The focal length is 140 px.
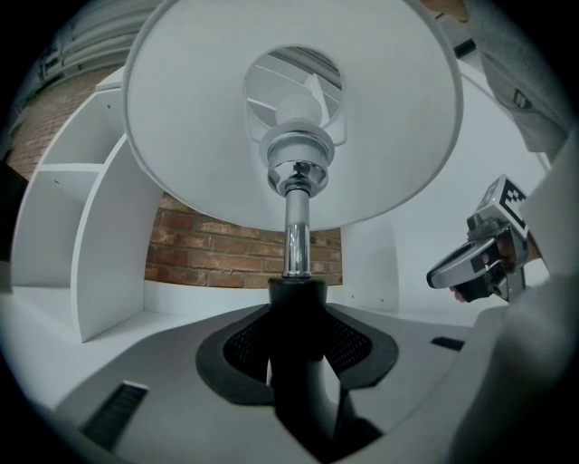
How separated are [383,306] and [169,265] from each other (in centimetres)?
69.8

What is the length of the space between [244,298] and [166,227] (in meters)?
0.337

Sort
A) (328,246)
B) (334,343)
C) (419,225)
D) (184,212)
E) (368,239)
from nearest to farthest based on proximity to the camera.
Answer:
(334,343) < (419,225) < (184,212) < (368,239) < (328,246)

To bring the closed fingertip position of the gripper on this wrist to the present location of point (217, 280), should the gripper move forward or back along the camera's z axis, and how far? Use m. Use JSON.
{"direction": "forward", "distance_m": 0.281}

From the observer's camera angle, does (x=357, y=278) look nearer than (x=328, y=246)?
Yes

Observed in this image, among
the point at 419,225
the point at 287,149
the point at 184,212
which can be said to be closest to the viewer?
the point at 287,149

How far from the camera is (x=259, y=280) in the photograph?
454 millimetres

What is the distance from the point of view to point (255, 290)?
373 mm

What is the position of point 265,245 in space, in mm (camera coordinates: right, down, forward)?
(-99, 44, 497)

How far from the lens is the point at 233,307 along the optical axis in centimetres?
33.0

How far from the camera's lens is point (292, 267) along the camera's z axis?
86 millimetres

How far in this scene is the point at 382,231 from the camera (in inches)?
17.15

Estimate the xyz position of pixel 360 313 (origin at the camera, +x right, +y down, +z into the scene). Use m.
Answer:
(0.044, 0.052, 0.076)

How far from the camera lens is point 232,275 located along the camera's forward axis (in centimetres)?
41.6

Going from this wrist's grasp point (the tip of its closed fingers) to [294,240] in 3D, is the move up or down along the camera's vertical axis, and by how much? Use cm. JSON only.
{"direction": "up", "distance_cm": 4.8}

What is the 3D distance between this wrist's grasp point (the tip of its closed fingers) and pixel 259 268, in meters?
0.382

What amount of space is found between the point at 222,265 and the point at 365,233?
531mm

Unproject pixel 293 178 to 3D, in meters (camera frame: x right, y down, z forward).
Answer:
(0.001, -0.039, 0.094)

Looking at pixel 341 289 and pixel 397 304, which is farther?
pixel 341 289

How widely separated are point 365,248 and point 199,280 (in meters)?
0.588

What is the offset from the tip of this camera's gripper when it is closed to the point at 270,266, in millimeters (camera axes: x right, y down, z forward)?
(-89, 69, 375)

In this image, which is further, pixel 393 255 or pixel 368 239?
pixel 368 239

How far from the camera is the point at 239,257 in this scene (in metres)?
0.441

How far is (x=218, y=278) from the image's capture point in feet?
1.292

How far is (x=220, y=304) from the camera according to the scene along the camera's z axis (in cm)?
31.7

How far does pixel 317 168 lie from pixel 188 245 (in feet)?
1.484

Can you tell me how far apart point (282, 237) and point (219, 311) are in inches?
13.11
